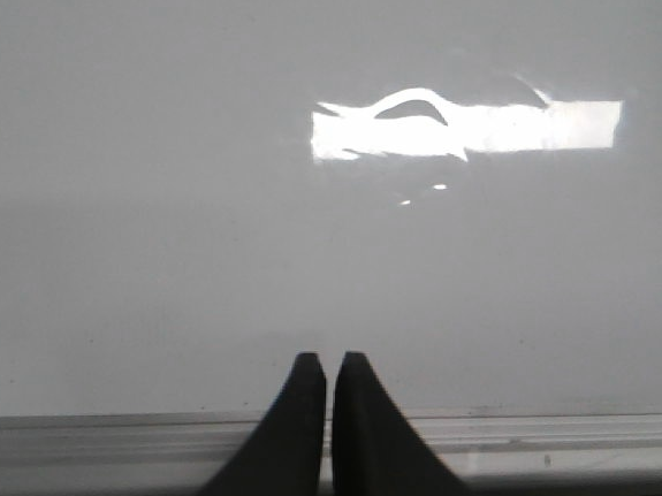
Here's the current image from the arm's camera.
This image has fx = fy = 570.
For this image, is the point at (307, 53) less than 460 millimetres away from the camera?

Yes.

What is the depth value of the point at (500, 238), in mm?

223 millimetres.

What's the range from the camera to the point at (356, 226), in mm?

218 millimetres.

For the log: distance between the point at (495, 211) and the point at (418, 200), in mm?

31 millimetres.

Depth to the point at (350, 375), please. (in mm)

104 millimetres.

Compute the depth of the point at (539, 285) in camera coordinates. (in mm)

220 millimetres.

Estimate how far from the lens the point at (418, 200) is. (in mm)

223 millimetres.

